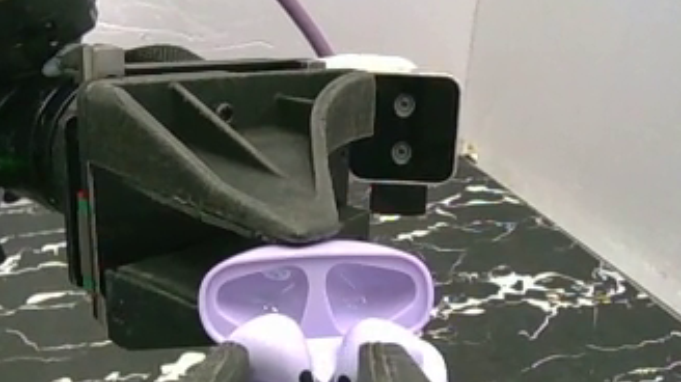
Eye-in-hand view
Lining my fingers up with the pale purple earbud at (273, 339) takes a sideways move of 0.6 centimeters left.
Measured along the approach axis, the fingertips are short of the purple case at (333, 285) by 2.1 centimeters.
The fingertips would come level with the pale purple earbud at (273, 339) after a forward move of 0.6 centimeters.
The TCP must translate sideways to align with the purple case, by 0.6 centimeters right.
